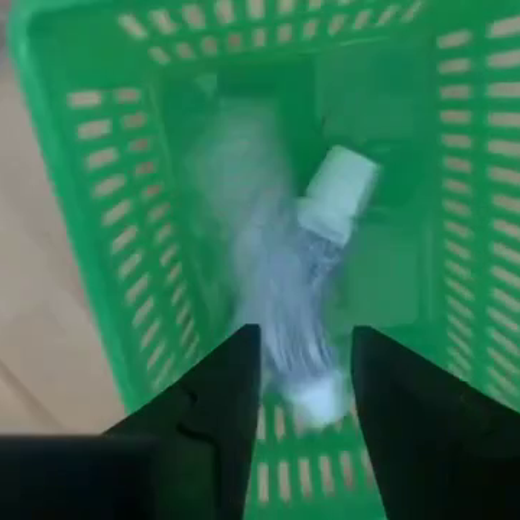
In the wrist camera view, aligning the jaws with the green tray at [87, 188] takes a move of 0.052 meters left and 0.034 meters up.
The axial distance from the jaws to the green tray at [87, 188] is 0.009 meters.
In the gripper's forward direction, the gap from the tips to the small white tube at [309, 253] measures 0.037 meters.
